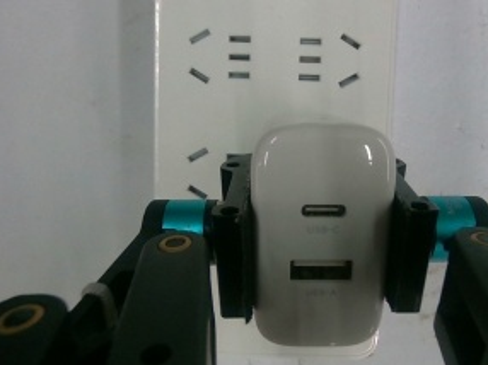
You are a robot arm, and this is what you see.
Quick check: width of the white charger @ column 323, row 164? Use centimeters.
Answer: Somewhere near 3.3 cm.
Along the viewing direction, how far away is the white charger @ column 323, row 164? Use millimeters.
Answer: I'd estimate 89 mm.
